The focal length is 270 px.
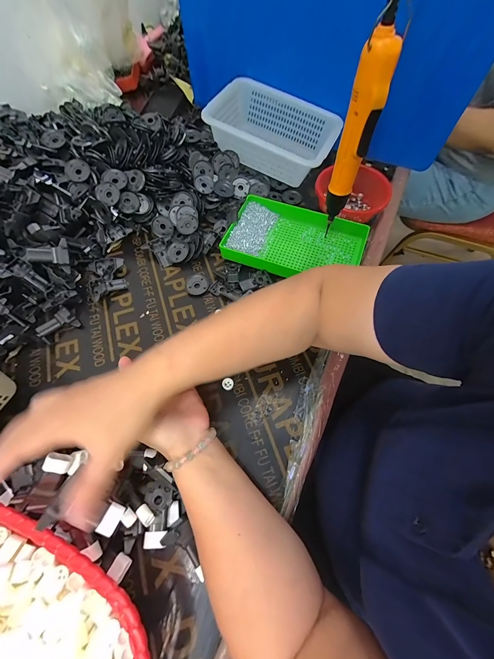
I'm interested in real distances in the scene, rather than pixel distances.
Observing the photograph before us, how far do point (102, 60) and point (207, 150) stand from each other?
0.486 m

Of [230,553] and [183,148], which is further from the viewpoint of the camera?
[183,148]

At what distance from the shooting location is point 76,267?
1.629 feet

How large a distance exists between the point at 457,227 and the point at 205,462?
1.095m

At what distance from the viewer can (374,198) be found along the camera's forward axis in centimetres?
57.2

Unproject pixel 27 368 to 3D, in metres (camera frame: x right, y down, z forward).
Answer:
(-0.349, 0.062, 0.428)

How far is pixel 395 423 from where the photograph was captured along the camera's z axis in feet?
0.903

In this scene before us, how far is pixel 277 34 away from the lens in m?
0.515

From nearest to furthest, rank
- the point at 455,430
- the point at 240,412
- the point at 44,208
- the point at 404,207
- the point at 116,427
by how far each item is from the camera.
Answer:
the point at 455,430 < the point at 116,427 < the point at 240,412 < the point at 44,208 < the point at 404,207

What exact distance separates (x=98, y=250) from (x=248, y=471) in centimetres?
46.5

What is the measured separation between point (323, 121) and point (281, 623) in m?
0.813

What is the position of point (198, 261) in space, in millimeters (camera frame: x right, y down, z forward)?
(-94, -131, 518)

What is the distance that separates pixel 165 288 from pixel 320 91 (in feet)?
1.891

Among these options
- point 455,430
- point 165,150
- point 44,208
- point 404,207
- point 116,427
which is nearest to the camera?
point 455,430

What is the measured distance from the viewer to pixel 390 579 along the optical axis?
0.697 feet

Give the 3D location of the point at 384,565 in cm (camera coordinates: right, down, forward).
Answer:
(11.3, 19.4, 22.2)

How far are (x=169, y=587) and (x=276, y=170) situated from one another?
0.737 metres

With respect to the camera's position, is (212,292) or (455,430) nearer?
(455,430)

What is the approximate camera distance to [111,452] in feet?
0.770

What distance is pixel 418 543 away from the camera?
20.2cm

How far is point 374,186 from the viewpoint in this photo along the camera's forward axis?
54.5 cm

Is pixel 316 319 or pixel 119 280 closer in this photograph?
pixel 316 319

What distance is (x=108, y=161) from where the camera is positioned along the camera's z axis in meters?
0.499
